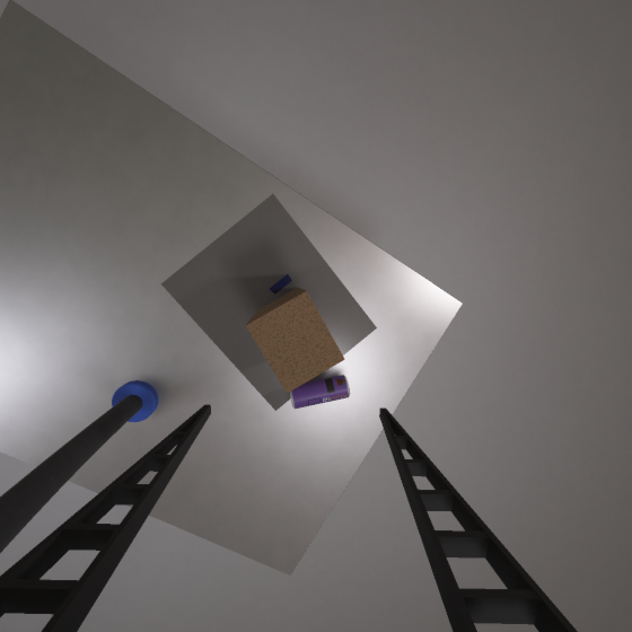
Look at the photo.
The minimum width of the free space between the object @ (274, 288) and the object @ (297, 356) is 1.1 centimeters.
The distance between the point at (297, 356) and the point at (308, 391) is 23.2 centimeters.
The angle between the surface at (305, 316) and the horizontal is 0 deg.
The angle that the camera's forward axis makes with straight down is 9 deg.
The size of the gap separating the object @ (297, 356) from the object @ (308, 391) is 6.7 centimeters.
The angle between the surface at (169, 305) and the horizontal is 0 deg.
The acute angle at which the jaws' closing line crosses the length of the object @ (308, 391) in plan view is 11 deg.
